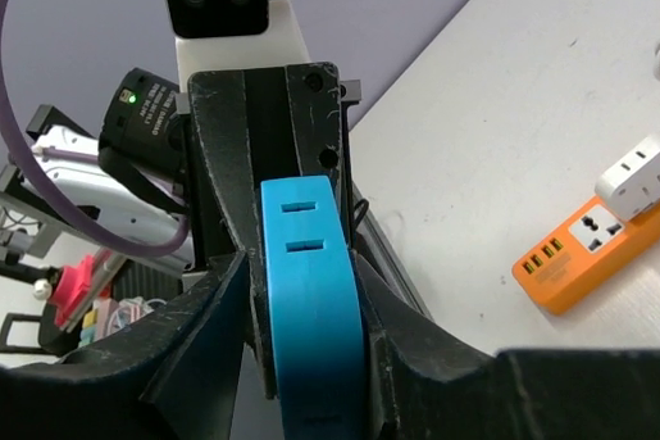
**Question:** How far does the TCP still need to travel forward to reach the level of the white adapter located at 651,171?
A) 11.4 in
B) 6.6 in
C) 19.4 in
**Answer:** B

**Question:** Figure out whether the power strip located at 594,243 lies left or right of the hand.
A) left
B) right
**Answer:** B

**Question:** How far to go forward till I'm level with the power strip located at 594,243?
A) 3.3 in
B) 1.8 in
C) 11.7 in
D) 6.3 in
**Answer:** D

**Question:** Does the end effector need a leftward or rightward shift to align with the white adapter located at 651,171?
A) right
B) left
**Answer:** A

